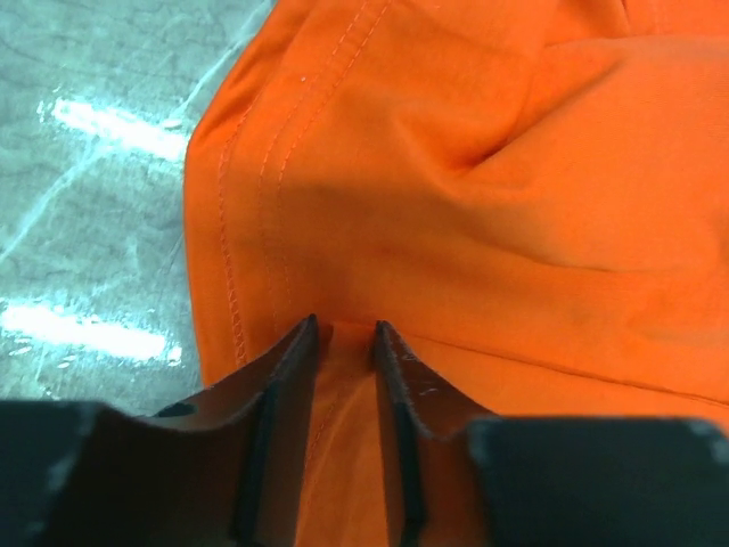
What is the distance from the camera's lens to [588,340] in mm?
177

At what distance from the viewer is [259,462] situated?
0.072m

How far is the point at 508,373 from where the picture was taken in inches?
6.70

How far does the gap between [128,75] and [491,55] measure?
0.111 meters

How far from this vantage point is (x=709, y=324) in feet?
0.623

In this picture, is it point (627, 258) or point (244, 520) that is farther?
point (627, 258)

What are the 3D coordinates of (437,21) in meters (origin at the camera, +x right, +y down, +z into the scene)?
(0.024, -0.081, 0.140)

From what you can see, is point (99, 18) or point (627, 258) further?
point (627, 258)

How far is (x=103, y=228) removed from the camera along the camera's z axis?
0.431 feet

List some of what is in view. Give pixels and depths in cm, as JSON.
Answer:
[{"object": "orange t-shirt", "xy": [513, 171], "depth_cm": 14.6}]

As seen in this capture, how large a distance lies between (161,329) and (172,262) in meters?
0.022

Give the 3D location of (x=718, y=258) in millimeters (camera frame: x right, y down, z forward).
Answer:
(146, -8, 181)

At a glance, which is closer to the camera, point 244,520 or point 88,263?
point 244,520

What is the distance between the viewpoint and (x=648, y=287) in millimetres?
177

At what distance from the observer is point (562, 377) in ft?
0.580

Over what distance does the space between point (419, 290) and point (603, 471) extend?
0.125 metres

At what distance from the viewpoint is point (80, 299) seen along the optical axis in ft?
0.435

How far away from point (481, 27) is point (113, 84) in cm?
11.3
